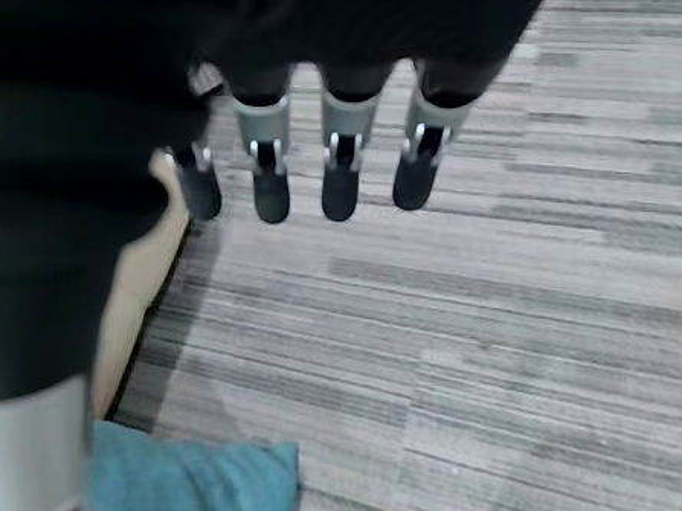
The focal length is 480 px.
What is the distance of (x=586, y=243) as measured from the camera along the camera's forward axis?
0.640m

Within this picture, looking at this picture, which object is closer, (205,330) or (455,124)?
(455,124)

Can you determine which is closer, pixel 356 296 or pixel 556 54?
pixel 356 296

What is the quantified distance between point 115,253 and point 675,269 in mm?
692

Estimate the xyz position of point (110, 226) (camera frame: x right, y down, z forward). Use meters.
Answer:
(-0.029, -0.004, 0.060)

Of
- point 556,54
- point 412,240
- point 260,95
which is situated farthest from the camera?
point 556,54

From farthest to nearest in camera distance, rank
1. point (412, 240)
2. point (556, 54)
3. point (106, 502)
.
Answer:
1. point (556, 54)
2. point (412, 240)
3. point (106, 502)

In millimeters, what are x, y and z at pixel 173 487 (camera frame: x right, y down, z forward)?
(-153, 212, 419)

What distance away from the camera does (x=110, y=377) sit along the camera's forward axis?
57.7 centimetres

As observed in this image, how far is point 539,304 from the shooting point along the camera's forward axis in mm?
612

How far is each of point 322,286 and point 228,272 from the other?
148mm

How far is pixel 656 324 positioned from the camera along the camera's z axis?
1.902 ft

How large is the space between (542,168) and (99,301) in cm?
71.8

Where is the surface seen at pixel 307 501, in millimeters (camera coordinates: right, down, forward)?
(-39, 287, 543)

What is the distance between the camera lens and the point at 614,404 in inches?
21.50

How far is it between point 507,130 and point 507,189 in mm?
103

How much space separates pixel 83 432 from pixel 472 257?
62.3 centimetres

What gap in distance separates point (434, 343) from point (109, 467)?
0.390 m

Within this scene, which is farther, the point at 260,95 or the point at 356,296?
the point at 356,296

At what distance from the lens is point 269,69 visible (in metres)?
0.097

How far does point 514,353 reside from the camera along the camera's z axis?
0.587m

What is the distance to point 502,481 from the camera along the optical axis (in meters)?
0.525

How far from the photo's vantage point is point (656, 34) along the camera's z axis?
0.776 meters
